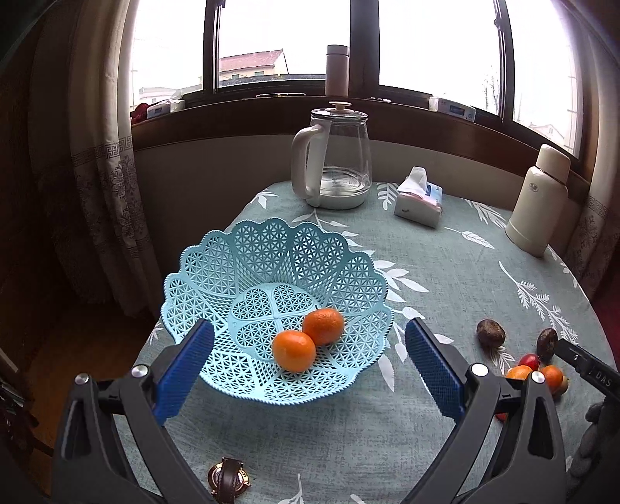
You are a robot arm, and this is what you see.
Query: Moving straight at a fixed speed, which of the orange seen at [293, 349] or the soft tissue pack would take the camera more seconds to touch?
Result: the soft tissue pack
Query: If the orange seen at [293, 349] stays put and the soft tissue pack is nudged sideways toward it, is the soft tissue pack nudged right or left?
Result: left
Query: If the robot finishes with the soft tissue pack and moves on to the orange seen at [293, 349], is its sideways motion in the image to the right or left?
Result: left
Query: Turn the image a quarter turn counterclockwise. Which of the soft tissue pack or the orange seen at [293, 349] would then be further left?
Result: the soft tissue pack
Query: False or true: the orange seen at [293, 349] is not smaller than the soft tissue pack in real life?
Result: false
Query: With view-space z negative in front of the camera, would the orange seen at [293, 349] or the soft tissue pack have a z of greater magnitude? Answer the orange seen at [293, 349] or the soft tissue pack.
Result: the soft tissue pack
